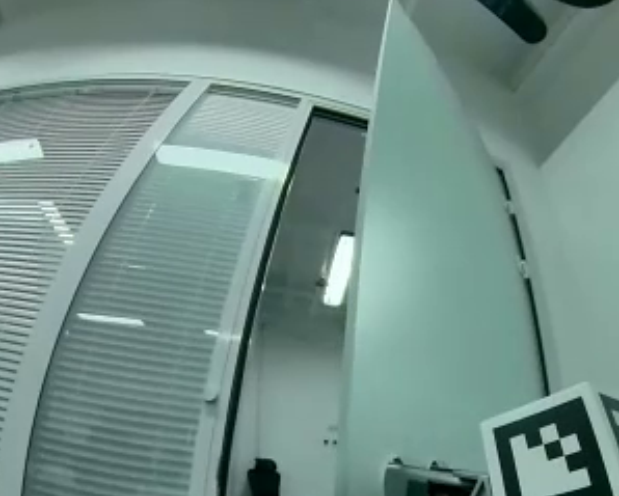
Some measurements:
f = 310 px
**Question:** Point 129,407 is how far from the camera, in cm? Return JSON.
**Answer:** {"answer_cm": 57.7}

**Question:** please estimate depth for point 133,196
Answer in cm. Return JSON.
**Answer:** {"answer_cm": 91.7}

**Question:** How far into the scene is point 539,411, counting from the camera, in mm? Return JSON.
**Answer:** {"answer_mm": 110}

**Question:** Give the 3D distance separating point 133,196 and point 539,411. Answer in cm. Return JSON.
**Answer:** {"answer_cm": 103.4}

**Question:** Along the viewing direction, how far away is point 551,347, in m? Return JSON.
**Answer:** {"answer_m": 0.727}

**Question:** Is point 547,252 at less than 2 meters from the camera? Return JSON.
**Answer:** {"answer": true}

